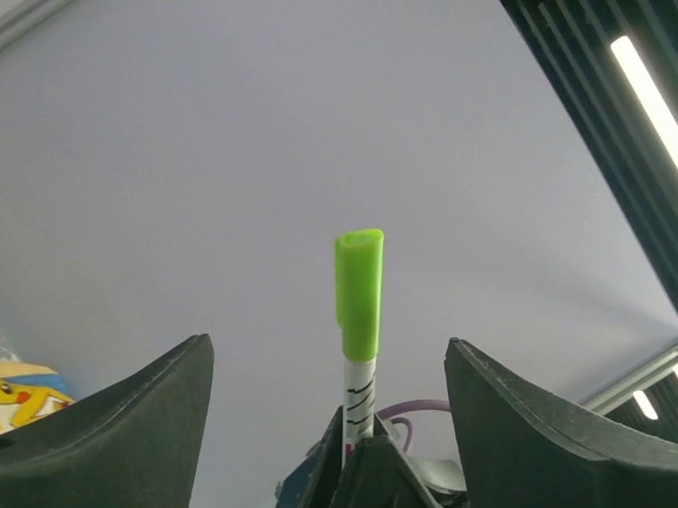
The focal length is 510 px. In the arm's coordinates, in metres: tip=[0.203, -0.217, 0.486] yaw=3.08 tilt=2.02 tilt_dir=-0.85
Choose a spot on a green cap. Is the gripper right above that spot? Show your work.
Green cap: at (359, 244)
Where the gripper would land: (331, 346)
Error right in the picture: about -0.019 m (as if seen from straight overhead; perspective puts the point's pixel right of the landing spot)
Error up in the picture: about -0.021 m (as if seen from straight overhead; perspective puts the point's pixel above the landing spot)
Picture right, in the arm's axes = (cos(yaw), sin(yaw)) = (cos(3.08), sin(3.08)) = (-0.998, 0.062)
Picture up, in the arm's axes = (-sin(yaw), cos(yaw)) = (-0.062, -0.998)
Move = error right * picture right + error up * picture up = -0.019 * (-0.998, 0.062) + (-0.021) * (-0.062, -0.998) = (0.020, 0.020) m
Goal = tip + move = (0.203, -0.217) + (0.020, 0.020) = (0.223, -0.197) m
Length of the move = sqrt(0.020^2 + 0.020^2) = 0.028 m
Lined up (within 0.02 m)? 0.028 >= 0.02, so no
